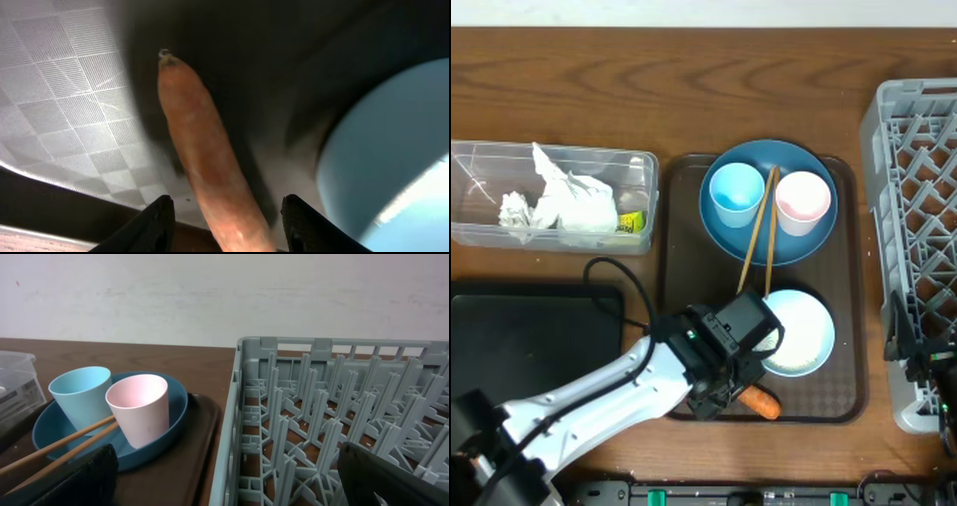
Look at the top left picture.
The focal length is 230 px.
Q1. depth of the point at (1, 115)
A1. It's about 0.076 m away.

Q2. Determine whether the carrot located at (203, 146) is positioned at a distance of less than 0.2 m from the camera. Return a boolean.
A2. True

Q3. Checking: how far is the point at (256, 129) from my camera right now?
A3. It's 0.101 m away.

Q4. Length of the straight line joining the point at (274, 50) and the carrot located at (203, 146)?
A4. Approximately 0.043 m.

